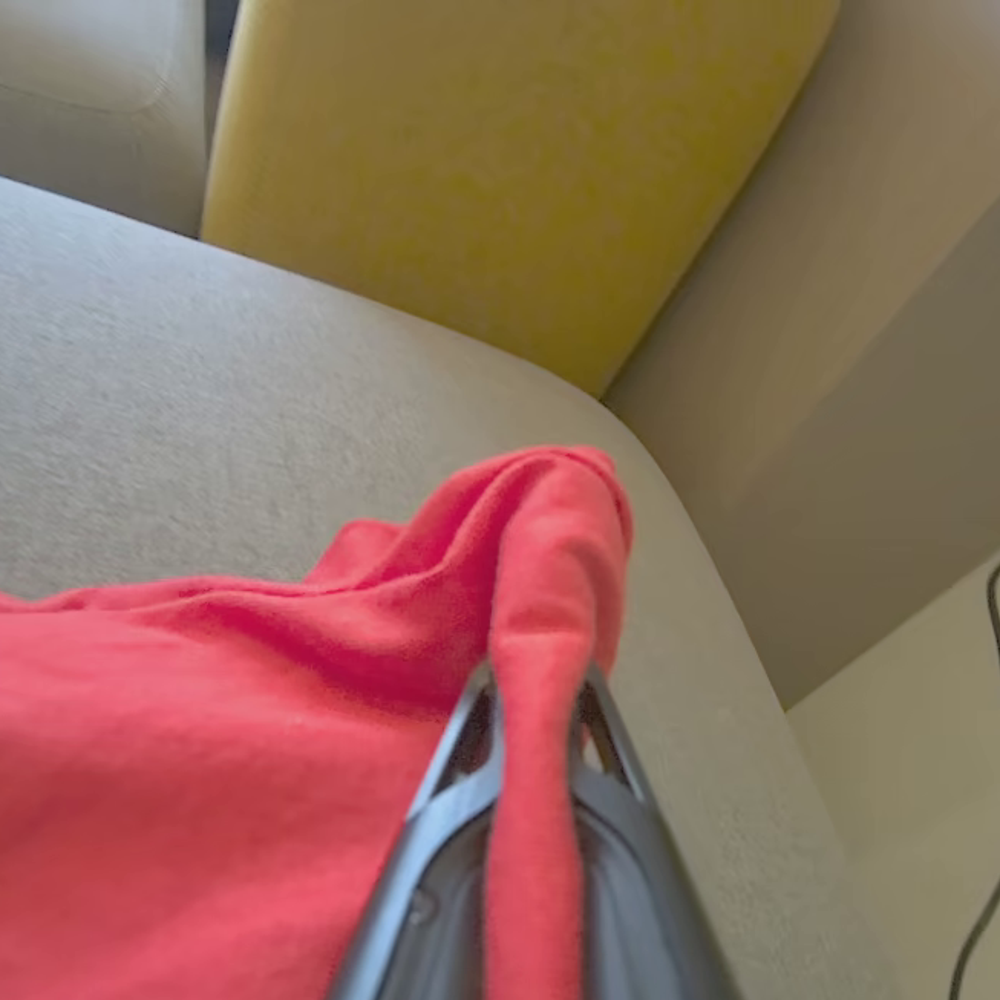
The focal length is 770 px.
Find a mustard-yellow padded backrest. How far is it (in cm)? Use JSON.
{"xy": [484, 155], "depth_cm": 43.2}
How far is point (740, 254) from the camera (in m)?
0.466
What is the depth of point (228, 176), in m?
0.460
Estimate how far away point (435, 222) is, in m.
0.458
